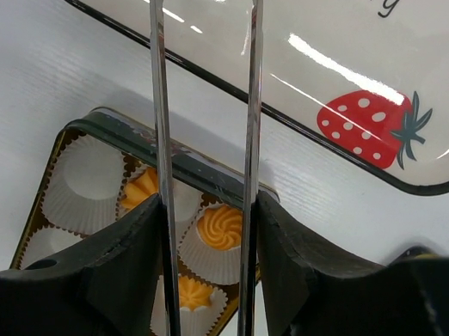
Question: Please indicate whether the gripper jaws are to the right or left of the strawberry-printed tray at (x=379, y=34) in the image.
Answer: left

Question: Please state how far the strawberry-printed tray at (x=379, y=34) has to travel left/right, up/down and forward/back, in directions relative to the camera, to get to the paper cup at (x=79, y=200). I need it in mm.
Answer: 223 to the left, then 119 down, then 39 forward

